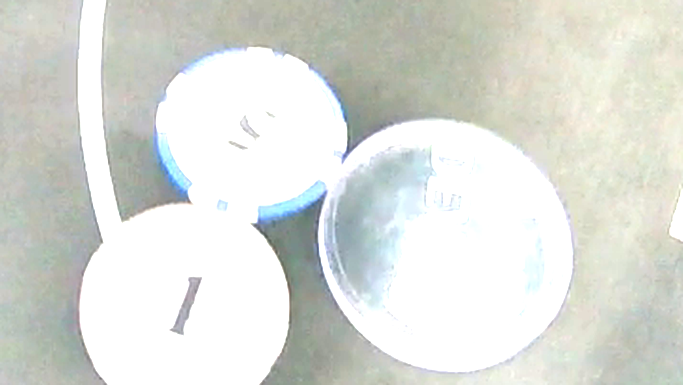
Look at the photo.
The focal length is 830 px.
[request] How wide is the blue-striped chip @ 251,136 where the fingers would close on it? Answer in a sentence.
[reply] That'd be about 0.040 meters.
